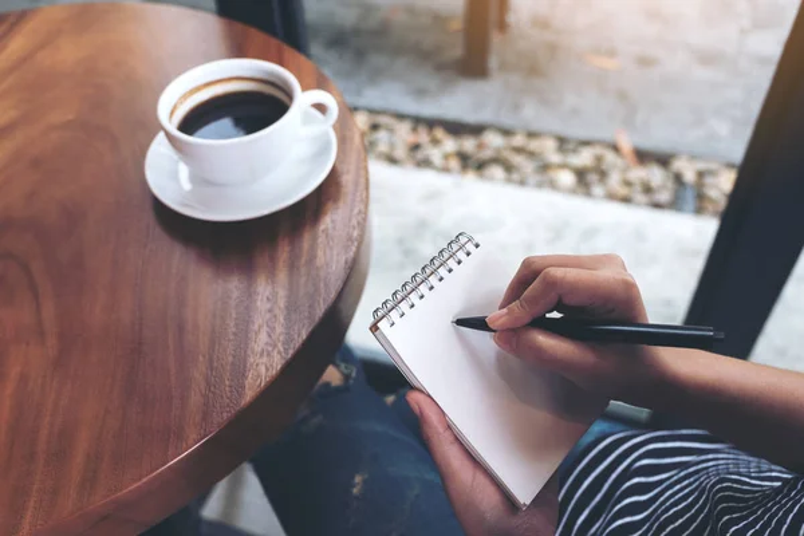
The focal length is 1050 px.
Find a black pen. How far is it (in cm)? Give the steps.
Pixel: (614, 332)
Edges: (453, 322), (724, 338)
Apparent size = sqrt((724 - 453)^2 + (338 - 322)^2) = 271 px
Actual size ≈ 14.9 cm
Depth = focal length * actual size / apparent size = 1050 * 14.9 / 271 = 57.7 cm
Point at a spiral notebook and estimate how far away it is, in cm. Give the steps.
Pixel: (483, 373)
Edges: (416, 274), (550, 475)
Apparent size = sqrt((550 - 416)^2 + (475 - 274)^2) = 242 px
Actual size ≈ 14.5 cm
Depth = focal length * actual size / apparent size = 1050 * 14.5 / 242 = 62.9 cm
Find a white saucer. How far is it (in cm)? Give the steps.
Pixel: (240, 196)
Edges: (153, 192), (331, 168)
Apparent size = sqrt((331 - 153)^2 + (192 - 168)^2) = 180 px
Actual size ≈ 11.7 cm
Depth = focal length * actual size / apparent size = 1050 * 11.7 / 180 = 68.2 cm
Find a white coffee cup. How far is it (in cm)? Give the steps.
Pixel: (245, 146)
Edges: (161, 125), (337, 111)
Apparent size = sqrt((337 - 161)^2 + (125 - 111)^2) = 177 px
Actual size ≈ 11.2 cm
Depth = focal length * actual size / apparent size = 1050 * 11.2 / 177 = 66.4 cm
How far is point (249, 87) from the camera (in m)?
0.694
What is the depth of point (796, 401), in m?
0.609
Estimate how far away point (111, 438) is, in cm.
58.5
